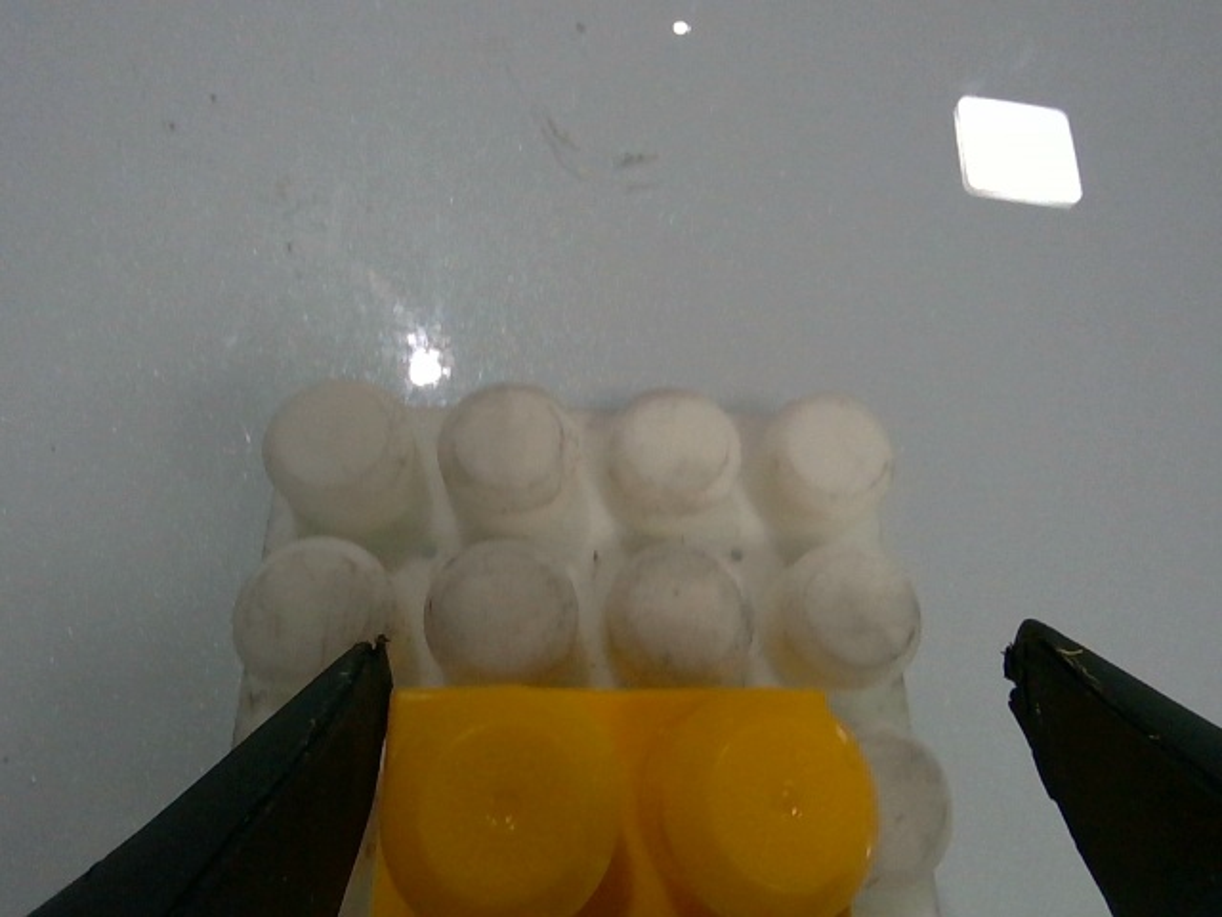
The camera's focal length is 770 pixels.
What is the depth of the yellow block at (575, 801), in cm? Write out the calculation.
Actual span ≈ 5.4 cm
Opposite edges: (380, 801), (875, 801)
Span in the image = 875 - 380 = 495 px
Depth = focal length * actual span / span in the image = 770 * 5.4 / 495 = 8.4 cm
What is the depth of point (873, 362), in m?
0.180
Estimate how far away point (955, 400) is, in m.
0.179
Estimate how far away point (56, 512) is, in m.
0.149
